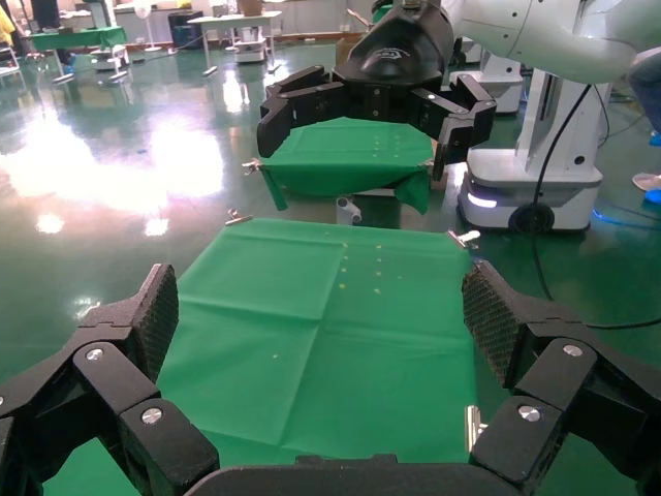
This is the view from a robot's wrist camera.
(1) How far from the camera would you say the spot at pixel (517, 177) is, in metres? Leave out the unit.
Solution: 2.20
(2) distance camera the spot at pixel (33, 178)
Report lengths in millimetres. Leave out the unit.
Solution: 2975
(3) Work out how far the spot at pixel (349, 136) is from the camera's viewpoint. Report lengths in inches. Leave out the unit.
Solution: 66
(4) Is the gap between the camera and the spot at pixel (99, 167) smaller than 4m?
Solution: Yep
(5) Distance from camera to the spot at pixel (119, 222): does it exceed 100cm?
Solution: Yep
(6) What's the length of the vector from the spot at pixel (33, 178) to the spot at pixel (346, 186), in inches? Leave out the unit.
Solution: 102
